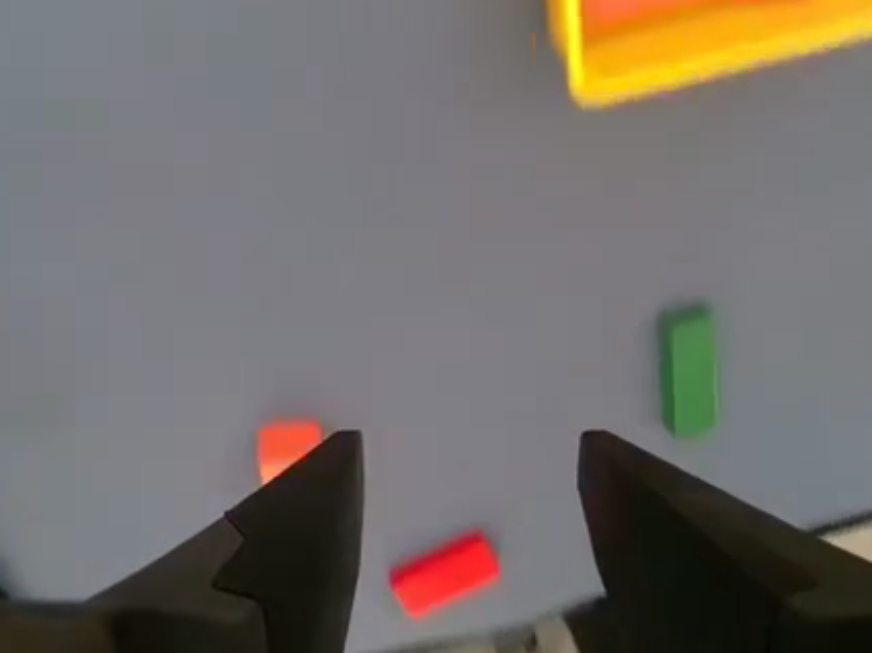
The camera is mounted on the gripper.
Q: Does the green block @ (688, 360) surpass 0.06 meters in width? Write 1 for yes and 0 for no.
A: 0
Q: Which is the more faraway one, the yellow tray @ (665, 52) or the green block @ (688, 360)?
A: the green block
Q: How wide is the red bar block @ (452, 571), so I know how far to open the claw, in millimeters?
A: approximately 32 millimeters
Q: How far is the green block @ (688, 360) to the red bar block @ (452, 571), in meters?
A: approximately 0.178 meters
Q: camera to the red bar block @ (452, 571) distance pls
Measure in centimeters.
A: approximately 38.7 centimeters
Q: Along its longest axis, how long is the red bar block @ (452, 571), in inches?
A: approximately 2.5 inches
